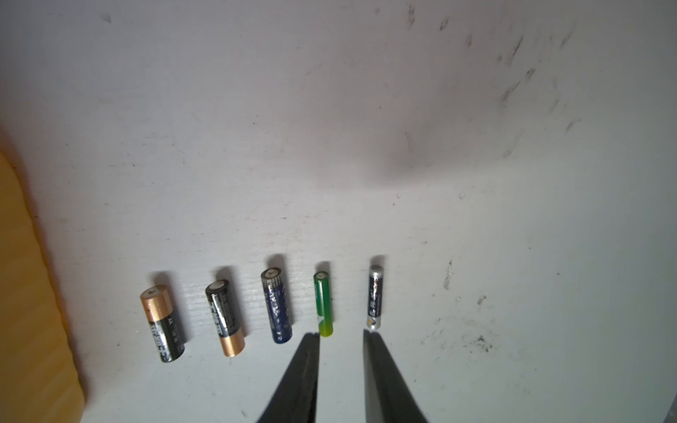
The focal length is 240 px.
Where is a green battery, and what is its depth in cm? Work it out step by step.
Pixel: (323, 307)
Opposite edges: (321, 270), (326, 337)
Size in the image = √((326 - 321)² + (337 - 270)²) = 67 px
True size ≈ 4.5 cm
Depth = focal length · true size / size in the image = 240 · 4.5 / 67 = 16.1 cm
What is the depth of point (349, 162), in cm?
14.0
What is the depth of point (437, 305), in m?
0.171
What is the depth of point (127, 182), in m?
0.137
